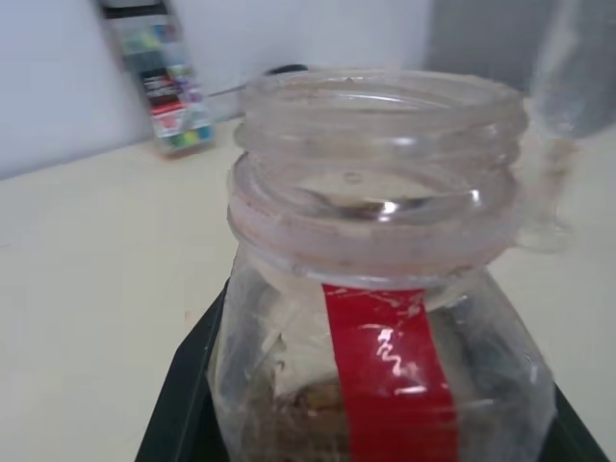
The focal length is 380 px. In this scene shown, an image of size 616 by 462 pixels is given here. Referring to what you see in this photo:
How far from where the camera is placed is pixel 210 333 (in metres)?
0.076

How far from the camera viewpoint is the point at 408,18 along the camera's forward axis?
0.798 m

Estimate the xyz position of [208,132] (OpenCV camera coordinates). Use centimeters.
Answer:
(-12.4, -12.8, 47.8)

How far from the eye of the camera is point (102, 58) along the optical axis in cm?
45.6

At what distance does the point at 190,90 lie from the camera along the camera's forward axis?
46.4 cm

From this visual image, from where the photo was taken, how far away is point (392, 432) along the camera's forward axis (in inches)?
2.58

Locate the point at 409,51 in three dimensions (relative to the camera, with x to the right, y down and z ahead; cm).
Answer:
(22.7, -40.6, 83.7)

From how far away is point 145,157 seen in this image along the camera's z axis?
47.0 centimetres

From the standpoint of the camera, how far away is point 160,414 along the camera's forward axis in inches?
2.45

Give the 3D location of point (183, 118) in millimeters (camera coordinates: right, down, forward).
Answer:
(-151, -140, 462)

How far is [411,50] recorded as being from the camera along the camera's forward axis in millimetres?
839

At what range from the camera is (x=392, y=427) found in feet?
0.217
